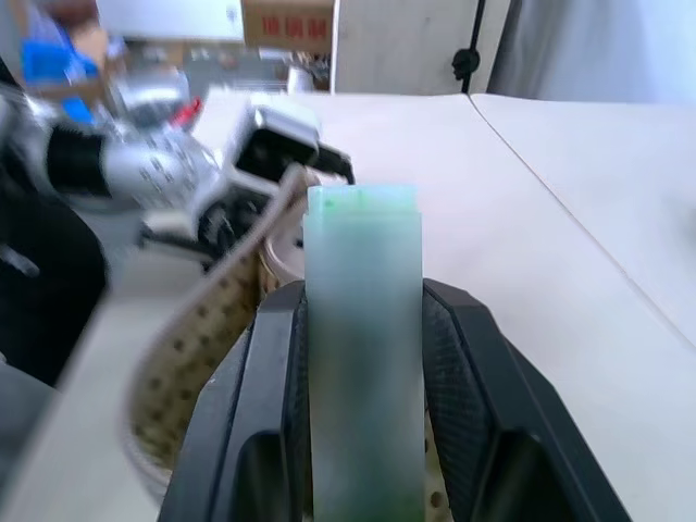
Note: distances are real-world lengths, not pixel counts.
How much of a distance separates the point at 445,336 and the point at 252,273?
4.05 inches

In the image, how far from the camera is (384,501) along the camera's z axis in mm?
92

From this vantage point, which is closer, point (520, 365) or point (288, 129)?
point (520, 365)

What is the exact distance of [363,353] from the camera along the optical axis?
0.09 m

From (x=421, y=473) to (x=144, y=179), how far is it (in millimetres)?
284

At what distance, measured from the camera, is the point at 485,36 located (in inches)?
40.95

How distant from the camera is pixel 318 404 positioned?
3.53 inches

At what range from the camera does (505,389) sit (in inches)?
2.42

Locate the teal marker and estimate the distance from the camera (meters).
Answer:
[362,338], 0.089 meters

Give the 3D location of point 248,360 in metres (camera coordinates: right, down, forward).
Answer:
(-0.015, 0.016, 0.067)

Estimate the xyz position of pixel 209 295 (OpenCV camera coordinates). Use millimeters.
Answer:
(-45, 12, 147)

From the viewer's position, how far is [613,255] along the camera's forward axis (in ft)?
1.25

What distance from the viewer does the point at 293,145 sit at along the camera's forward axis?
0.25 m

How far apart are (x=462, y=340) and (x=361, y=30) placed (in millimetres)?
1060

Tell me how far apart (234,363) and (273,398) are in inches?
0.40

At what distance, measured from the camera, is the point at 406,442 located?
0.09 meters

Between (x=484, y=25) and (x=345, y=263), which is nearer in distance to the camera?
(x=345, y=263)

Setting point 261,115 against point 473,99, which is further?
point 473,99
